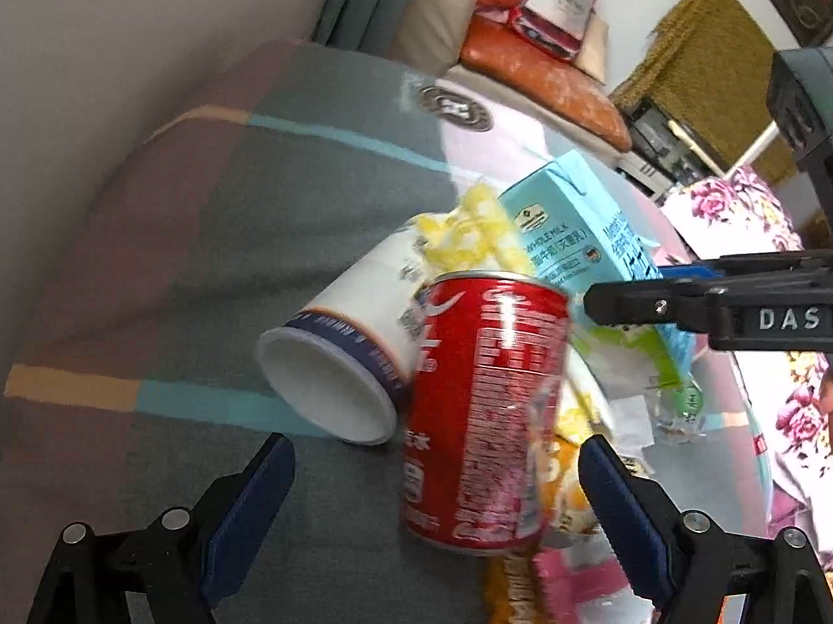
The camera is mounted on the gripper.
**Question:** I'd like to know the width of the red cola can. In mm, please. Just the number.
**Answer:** 50

